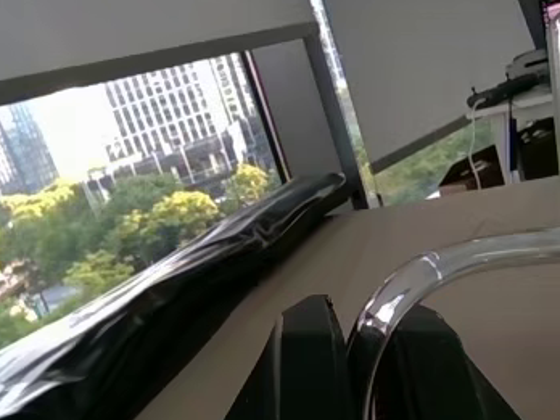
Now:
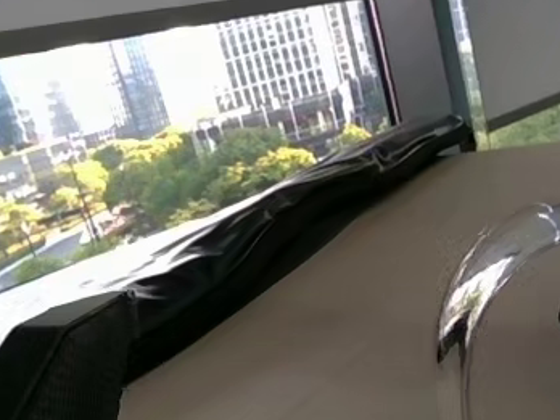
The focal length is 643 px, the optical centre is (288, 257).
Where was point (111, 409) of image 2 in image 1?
on the gripper
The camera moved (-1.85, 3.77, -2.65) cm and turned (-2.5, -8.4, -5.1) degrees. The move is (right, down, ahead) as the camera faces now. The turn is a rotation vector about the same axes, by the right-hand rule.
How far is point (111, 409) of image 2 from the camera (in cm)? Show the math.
In image 1: it moves with the camera, so can't triangulate
Depth: about 9.5 cm
